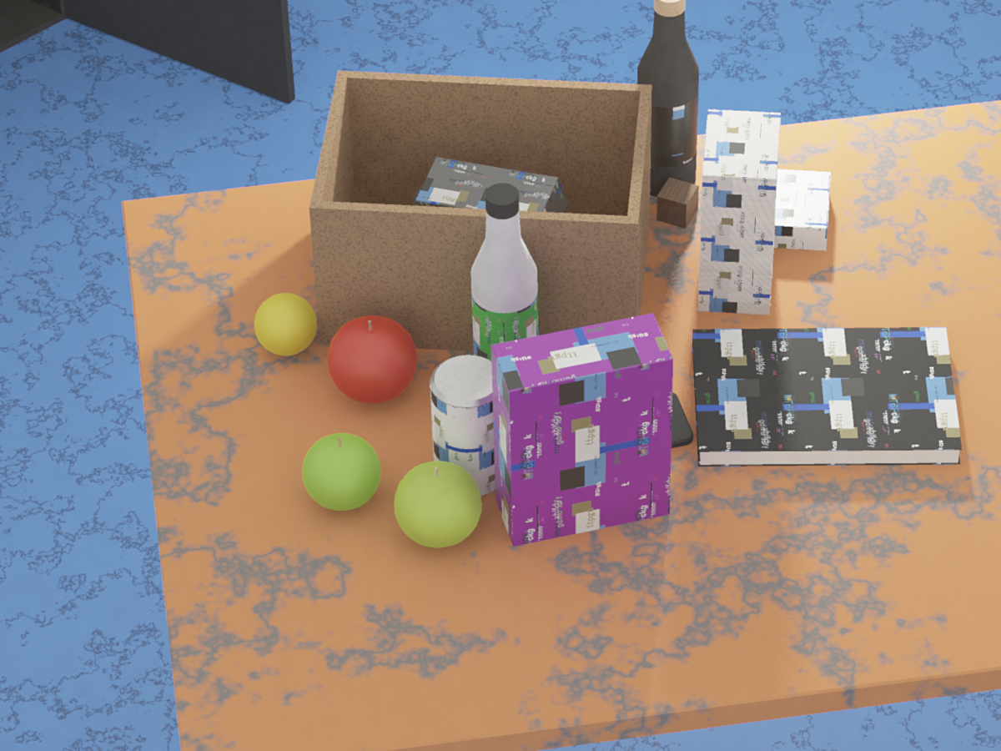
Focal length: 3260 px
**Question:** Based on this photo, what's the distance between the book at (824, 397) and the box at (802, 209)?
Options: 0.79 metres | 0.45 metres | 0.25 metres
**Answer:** 0.25 metres

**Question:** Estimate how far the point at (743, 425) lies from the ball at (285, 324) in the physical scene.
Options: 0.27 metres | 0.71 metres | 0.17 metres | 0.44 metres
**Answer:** 0.44 metres

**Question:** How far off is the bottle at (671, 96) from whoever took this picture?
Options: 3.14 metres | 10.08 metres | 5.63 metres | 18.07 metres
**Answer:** 3.14 metres

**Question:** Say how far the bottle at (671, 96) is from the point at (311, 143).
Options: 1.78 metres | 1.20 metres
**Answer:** 1.20 metres

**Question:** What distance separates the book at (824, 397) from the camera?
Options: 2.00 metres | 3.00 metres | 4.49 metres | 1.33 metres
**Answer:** 3.00 metres

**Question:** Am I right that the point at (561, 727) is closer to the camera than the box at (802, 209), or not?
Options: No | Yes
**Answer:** Yes

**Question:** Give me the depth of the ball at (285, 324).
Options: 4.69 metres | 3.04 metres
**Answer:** 3.04 metres

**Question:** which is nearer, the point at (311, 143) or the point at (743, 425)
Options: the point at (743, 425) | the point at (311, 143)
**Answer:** the point at (743, 425)

